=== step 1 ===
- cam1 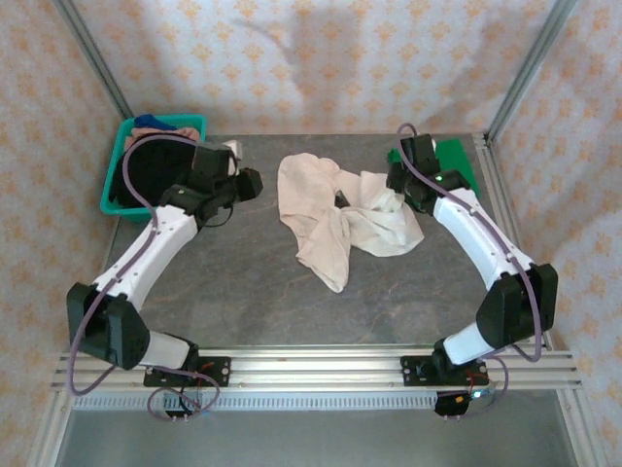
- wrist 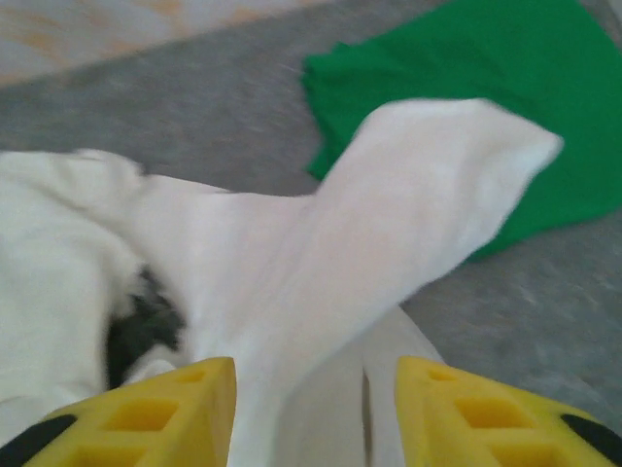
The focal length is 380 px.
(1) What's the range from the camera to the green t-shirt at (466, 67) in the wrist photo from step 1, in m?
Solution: 0.311 m.
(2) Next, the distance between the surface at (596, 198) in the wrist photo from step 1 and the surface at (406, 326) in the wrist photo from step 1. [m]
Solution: 0.169 m.
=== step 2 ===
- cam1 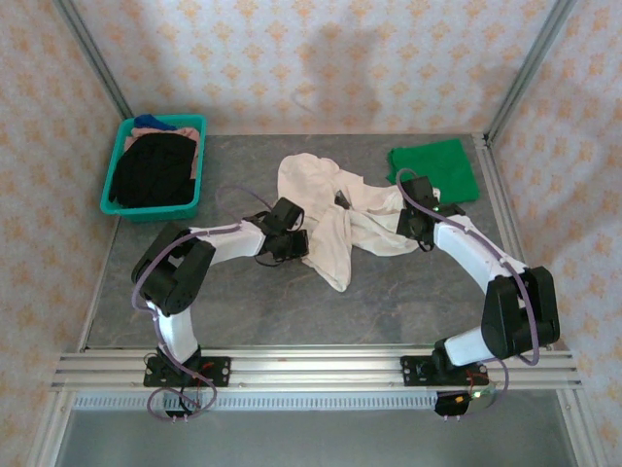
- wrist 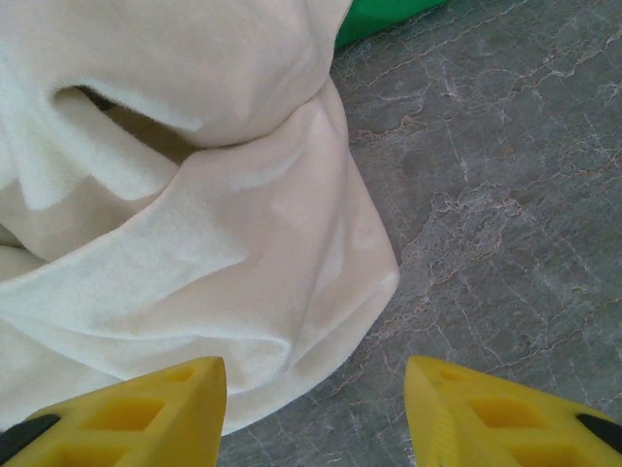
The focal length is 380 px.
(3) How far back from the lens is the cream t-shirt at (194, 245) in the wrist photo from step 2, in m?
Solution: 0.120 m.
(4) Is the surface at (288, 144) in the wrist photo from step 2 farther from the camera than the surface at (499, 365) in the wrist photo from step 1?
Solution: Nope.
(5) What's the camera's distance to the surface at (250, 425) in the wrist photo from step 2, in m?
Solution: 0.180 m.
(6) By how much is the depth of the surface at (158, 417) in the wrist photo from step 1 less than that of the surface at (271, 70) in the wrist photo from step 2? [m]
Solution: 0.056 m.
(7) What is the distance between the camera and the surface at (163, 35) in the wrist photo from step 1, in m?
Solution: 0.404 m.
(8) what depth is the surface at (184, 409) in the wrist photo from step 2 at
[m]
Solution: 0.067 m.
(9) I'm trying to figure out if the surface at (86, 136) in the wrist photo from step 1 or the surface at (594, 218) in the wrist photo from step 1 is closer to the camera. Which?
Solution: The surface at (594, 218) in the wrist photo from step 1.
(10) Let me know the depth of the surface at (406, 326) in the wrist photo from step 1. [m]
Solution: 0.279 m.
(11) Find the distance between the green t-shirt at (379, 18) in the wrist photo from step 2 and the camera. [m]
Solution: 0.178 m.
